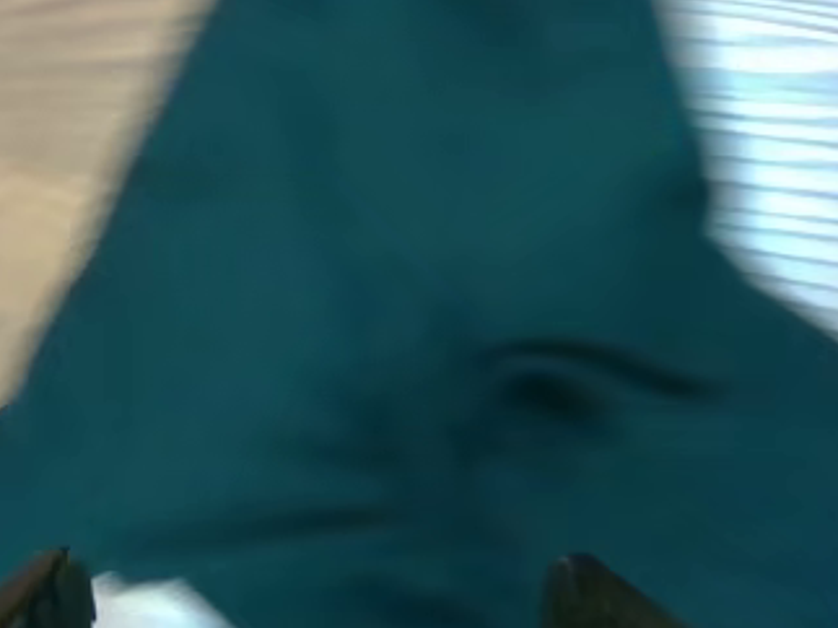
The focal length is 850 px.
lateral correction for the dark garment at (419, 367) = right
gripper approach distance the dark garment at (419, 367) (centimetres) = 23.5
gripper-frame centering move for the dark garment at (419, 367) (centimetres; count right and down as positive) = (4.3, 10.6)
